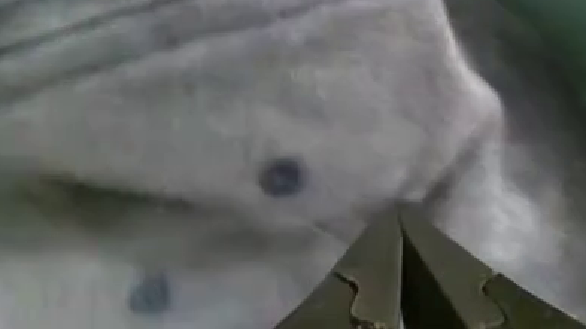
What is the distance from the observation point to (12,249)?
156 mm

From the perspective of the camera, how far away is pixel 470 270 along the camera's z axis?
2.84 inches

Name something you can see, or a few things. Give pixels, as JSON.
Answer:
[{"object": "hat", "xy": [172, 103]}]

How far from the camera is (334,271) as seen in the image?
2.98 inches

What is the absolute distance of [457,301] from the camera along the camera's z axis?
6.3 cm

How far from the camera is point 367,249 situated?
3.28 inches

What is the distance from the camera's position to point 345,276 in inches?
2.88

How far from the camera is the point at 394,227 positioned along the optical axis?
0.094 m

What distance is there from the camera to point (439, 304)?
2.73 inches
